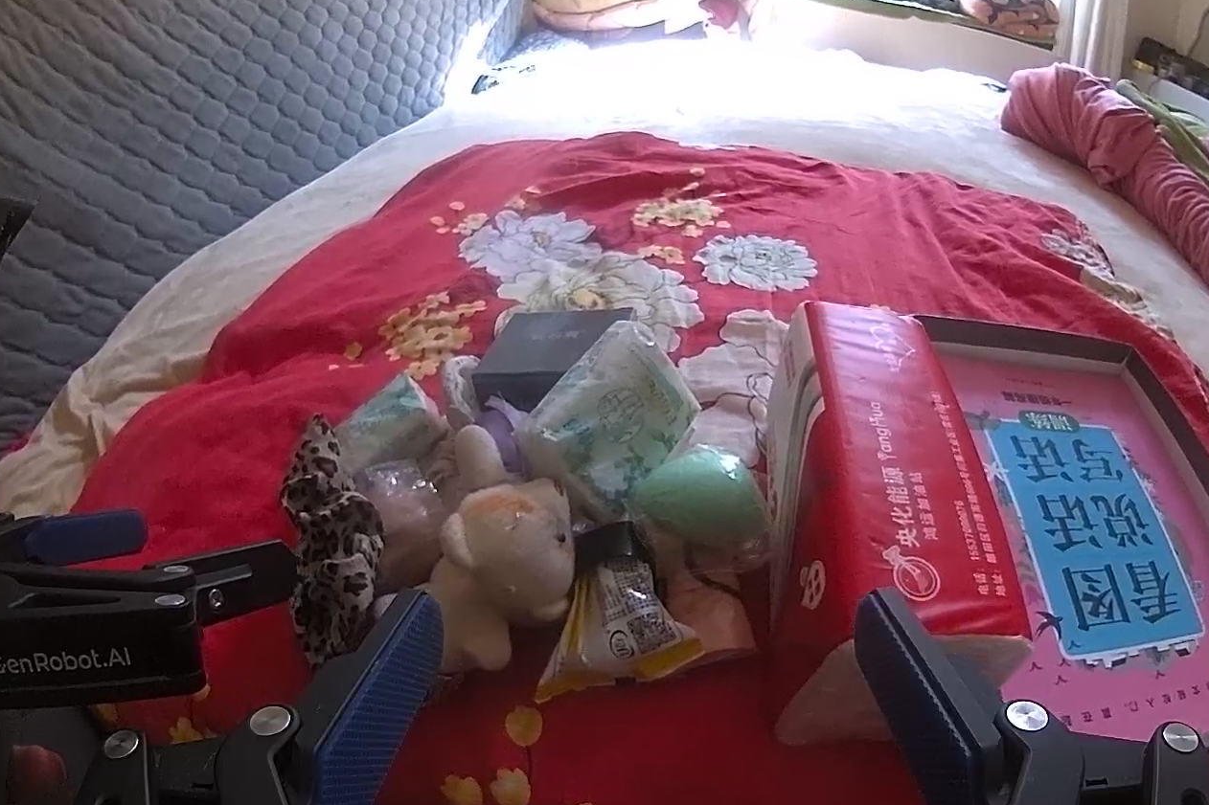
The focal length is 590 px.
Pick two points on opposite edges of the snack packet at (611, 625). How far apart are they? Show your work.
True size ≈ 6.3 cm
Edge pixels: (594, 527), (621, 681)
Size in the image = √((621 - 594)² + (681 - 527)²) = 156 px
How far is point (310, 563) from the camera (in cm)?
21.3
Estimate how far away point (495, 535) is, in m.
0.20
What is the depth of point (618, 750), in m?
0.20
